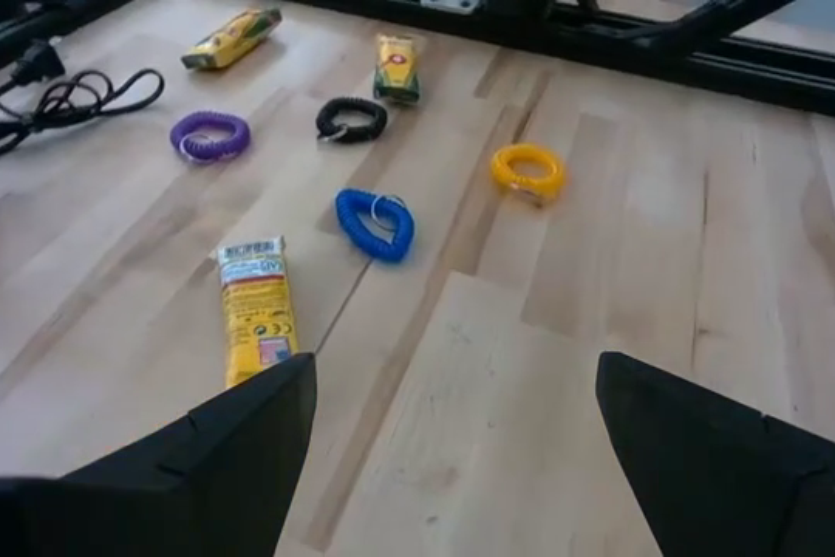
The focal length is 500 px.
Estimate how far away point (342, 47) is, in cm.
44.0
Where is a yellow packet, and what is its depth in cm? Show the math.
Location: (251, 307)
Opposite edges: (223, 316), (292, 308)
Size in the image = sqrt((292 - 223)**2 + (316 - 308)**2) = 69 px
Actual size ~ 3.2 cm
Distance from the camera = focal length * actual size / size in the image = 500 * 3.2 / 69 = 23.2 cm
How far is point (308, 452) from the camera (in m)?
0.211
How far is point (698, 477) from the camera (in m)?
0.076
